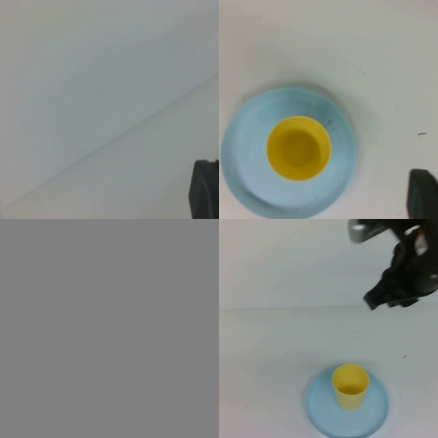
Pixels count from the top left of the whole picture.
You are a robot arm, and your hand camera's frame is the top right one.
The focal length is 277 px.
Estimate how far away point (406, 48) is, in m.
0.443
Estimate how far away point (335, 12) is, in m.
0.438
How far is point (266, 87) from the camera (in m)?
0.416
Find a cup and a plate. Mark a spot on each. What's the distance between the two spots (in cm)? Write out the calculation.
Cup: at (299, 147), depth ≈ 39.6 cm
Plate: at (242, 150), depth ≈ 40.5 cm
Gap across the image ≈ 8.4 cm
Depth gap = 40.5 - 39.6 = 0.9 cm
Distance = √(gap across the image² + depth gap²) = √(8.4² + 0.9²) = 8.4 cm
